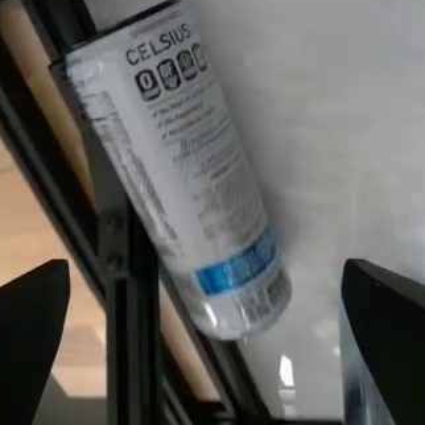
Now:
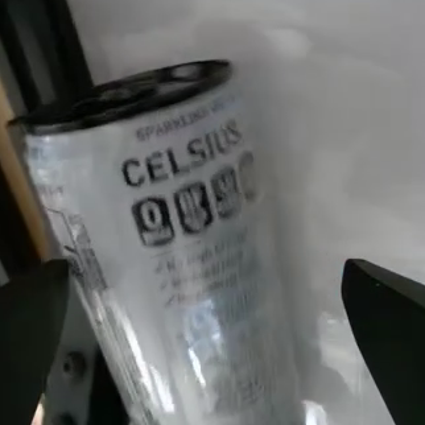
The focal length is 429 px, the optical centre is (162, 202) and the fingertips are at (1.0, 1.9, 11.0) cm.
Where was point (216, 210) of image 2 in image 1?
[182, 75]
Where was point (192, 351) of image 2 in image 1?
[184, 169]
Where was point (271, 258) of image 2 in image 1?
[224, 110]
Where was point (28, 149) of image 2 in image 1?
[68, 65]
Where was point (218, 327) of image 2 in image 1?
[198, 151]
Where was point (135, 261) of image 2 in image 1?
[141, 112]
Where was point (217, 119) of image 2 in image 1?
[174, 23]
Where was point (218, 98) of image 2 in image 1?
[173, 12]
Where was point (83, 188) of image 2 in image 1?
[105, 72]
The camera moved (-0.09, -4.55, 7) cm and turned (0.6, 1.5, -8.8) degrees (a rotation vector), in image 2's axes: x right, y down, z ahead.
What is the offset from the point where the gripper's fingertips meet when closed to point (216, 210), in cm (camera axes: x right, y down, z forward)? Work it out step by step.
Match in image 1: (182, 75)
Lens distortion: small
Corrected for the turn = (182, 75) rotated by (-0.6, -1.5, 8.8) degrees = (190, 84)
Shift in y = 84 - 210 = -126 px
Pixels from centre = 84 - 202 = -118 px
Depth = (focal length × move down - pixels from centre × move ahead) / shift = (429 × (-4.55) - (-118) × 7) / (-126) = (-1951.95 - (-826)) / (-126) = -1125.95 / (-126) = 8.9 cm
Right of the camera = (x - centre x) × depth / focal length = (216 - 162) × 8.9 / 429 = 1.1 cm
Down from the camera = (y - centre y) × depth / focal length = (210 - 202) × 8.9 / 429 = 0.2 cm
Offset = (right, down, depth) - fingertips = (1.1, 0.2, 8.9) - (1.0, 1.9, 11.0) = (0.1, -1.7, -2.1) cm
If I closed now, would that point be between the fingertips? no
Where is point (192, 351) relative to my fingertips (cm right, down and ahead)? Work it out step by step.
Match in image 1: (184, 169)
Lens distortion: small
Corrected for the turn = (184, 169) rotated by (-0.6, -1.5, 8.8) degrees = (177, 176)
Shift in y = 176 - 351 = -175 px
Pixels from centre = 176 - 202 = -26 px
Depth = (focal length × move down - pixels from centre × move ahead) / shift = (429 × (-4.55) - (-26) × 7) / (-175) = (-1951.95 - (-182)) / (-175) = -1769.95 / (-175) = 10.1 cm
Right of the camera = (x - centre x) × depth / focal length = (192 - 162) × 10.1 / 429 = 0.7 cm
Down from the camera = (y - centre y) × depth / focal length = (351 - 202) × 10.1 / 429 = 3.5 cm
Offset = (right, down, depth) - fingertips = (0.7, 3.5, 10.1) - (1.0, 1.9, 11.0) = (-0.3, 1.6, -0.9) cm
If I closed now, would that point be between the fingertips? maybe
